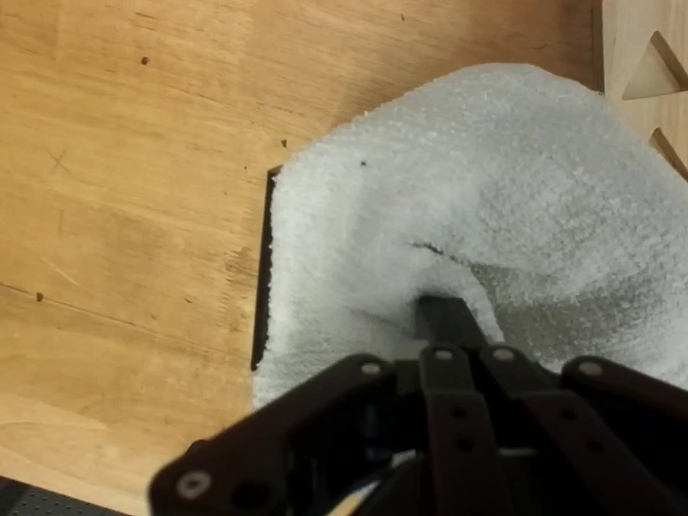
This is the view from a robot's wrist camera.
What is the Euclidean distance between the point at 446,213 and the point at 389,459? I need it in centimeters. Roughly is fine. Just about 7 centimeters.
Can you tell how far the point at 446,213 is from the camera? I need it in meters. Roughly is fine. Maybe 0.16 meters.
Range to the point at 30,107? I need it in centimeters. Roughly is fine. Looks like 32 centimeters.
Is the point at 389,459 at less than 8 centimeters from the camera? No.
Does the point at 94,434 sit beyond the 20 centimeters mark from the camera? Yes.
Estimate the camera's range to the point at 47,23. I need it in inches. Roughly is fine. I'd say 12 inches.
